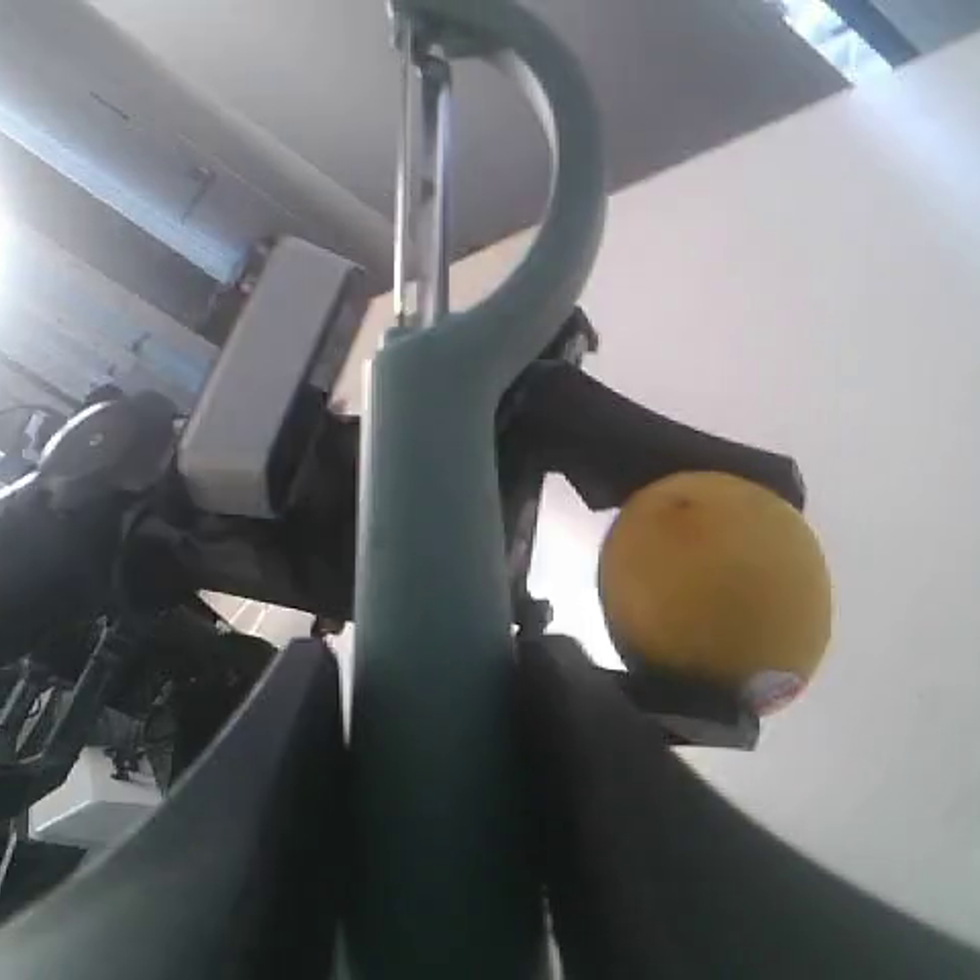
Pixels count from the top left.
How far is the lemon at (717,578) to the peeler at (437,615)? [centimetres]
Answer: 14.7 cm
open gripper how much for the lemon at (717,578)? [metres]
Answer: 0.055 m
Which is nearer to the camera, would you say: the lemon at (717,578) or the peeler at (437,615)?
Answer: the peeler
